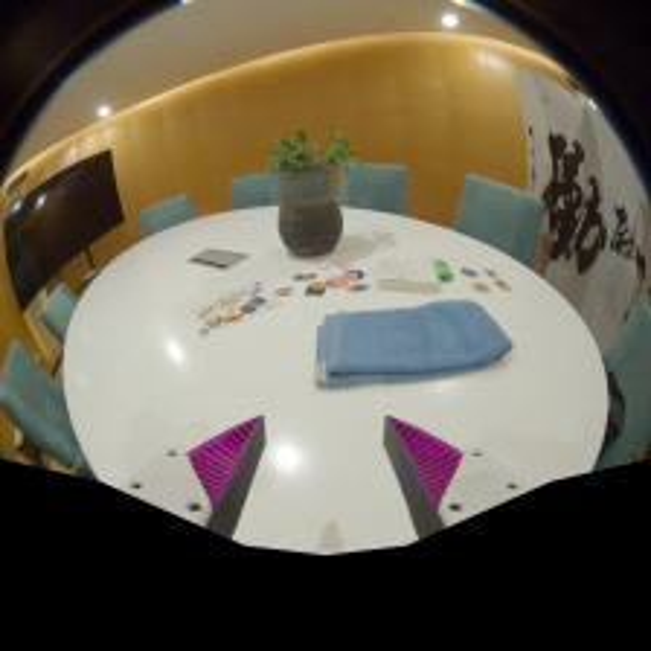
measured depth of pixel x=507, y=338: 0.37 metres.
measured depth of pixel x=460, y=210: 1.15 metres.
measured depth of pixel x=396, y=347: 0.42 metres.
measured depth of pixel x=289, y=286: 0.64 metres.
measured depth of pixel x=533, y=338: 0.41 metres.
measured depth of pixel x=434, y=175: 2.08 metres.
